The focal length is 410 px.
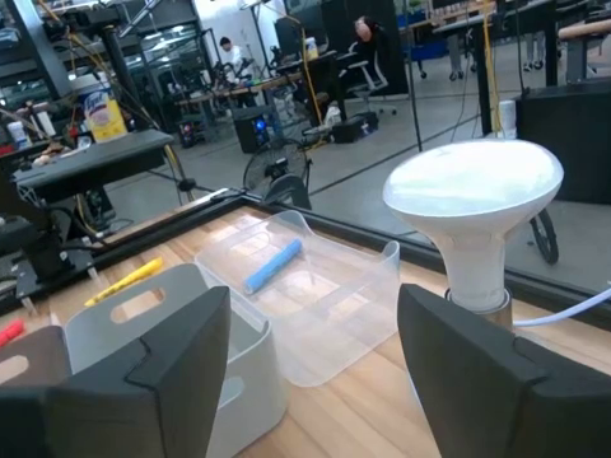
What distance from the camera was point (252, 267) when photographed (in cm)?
57.5

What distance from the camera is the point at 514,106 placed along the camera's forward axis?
2.290 meters

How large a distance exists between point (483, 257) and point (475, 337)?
187mm

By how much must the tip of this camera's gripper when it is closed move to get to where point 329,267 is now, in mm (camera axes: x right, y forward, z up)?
(25, 419, -30)

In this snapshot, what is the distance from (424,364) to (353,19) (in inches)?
162.46

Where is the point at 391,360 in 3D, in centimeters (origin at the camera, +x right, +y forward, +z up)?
(7.2, 35.4, -11.2)

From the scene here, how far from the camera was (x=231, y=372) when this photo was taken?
27.4 cm

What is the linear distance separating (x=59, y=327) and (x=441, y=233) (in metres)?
0.358

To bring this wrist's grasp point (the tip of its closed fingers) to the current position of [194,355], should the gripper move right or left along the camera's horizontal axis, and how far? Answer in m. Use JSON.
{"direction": "left", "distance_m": 0.023}

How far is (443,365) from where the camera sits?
0.085 metres

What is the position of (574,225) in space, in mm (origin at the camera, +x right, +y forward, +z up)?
(1233, 1956, 14)

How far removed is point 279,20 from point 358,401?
14.208ft

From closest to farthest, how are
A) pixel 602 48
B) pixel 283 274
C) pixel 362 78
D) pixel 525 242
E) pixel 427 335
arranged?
pixel 427 335 → pixel 283 274 → pixel 525 242 → pixel 602 48 → pixel 362 78

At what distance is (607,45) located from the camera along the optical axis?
2.431m

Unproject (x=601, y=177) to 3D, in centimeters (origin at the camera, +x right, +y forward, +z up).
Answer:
(139.7, 202.1, 24.4)

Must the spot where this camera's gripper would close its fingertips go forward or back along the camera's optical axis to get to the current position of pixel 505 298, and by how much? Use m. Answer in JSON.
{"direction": "forward", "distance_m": 0.164}

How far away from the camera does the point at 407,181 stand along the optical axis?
24.6 cm

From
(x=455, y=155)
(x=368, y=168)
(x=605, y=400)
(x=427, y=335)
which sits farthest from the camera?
(x=368, y=168)

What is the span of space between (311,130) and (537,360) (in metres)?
4.145

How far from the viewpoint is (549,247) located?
1.738m

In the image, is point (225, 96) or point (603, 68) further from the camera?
point (225, 96)

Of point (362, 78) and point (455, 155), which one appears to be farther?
point (362, 78)

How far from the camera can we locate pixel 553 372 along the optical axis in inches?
2.54

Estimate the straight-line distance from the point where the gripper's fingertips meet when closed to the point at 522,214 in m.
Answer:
0.160

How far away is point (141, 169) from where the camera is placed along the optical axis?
43.99 inches

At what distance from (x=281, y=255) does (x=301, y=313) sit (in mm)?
244
